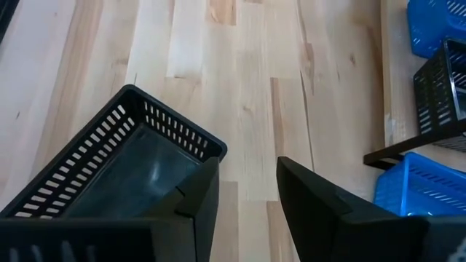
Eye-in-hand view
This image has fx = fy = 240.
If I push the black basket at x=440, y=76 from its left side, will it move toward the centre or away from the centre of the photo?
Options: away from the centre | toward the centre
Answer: away from the centre
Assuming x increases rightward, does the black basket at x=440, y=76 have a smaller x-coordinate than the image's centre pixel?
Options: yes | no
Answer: no
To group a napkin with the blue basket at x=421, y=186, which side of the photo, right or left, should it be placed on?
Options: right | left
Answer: right
